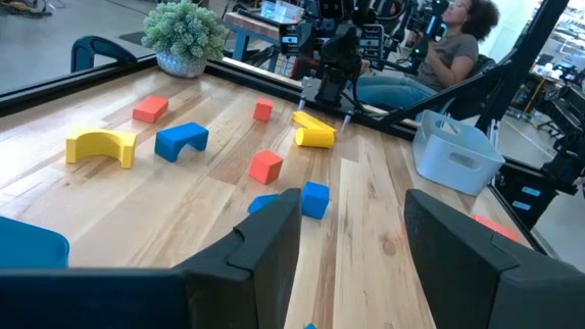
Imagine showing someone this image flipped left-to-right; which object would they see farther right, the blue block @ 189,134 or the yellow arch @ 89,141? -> the yellow arch
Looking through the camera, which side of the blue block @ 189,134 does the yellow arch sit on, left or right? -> left
